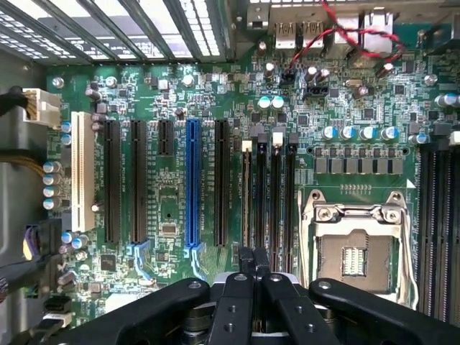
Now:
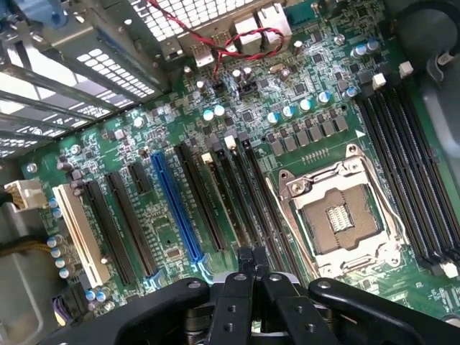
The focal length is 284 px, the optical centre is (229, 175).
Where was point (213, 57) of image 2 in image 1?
[296, 43]
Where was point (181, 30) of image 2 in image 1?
[279, 0]
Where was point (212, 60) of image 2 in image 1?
[293, 46]
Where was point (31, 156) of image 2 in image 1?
[63, 70]
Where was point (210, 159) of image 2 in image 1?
[249, 148]
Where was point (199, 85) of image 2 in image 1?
[268, 68]
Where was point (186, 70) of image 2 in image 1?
[261, 46]
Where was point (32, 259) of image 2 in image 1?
[22, 176]
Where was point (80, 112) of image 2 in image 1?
[136, 45]
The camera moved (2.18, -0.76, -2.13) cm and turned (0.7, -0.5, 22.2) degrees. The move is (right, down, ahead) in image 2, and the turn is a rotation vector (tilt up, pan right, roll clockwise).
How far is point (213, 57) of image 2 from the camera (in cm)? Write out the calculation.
In image 1: (296, 43)
Lens distortion: small
Corrected for the turn = (296, 43) rotated by (-0.7, 0.5, -22.2) degrees = (244, 31)
Disparity in x = 244 - 213 = 31 px
Pixels from centre = 244 - 229 = 15 px
Depth = (focal length * move right - pixels from centre * move ahead) / disparity = (284 * 2.18 - 15 * (-2.13)) / 31 = (619.12 - (-31.95)) / 31 = 651.07 / 31 = 21.0 cm
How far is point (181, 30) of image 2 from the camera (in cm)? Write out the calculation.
In image 1: (279, 0)
Lens distortion: small
Corrected for the turn = (279, 0) rotated by (-0.7, 0.5, -22.2) degrees = (212, -2)
Disparity in y = -2 - 30 = -32 px
Pixels from centre = -2 - 175 = -177 px
Depth = (focal length * move down - pixels from centre * move ahead) / disparity = (284 * (-0.76) - (-177) * (-2.13)) / (-32) = (-215.84 - 377.01) / (-32) = -592.85 / (-32) = 18.5 cm
